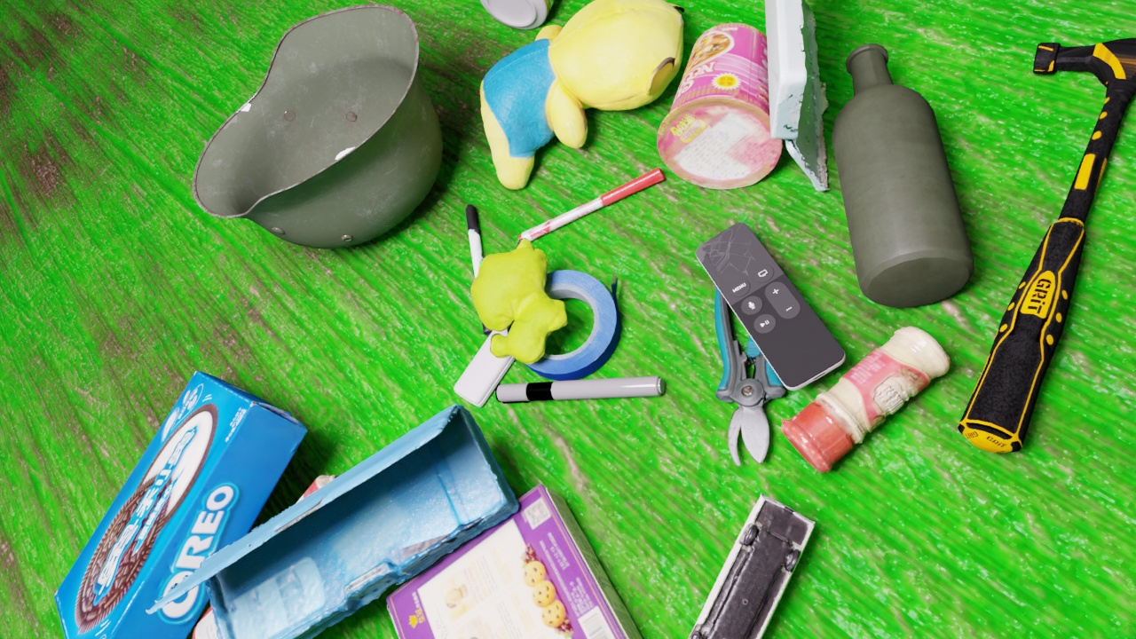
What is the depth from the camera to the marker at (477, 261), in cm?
74.8
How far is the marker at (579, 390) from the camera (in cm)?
63.7
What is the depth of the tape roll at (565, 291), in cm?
66.2
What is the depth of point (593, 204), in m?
0.716
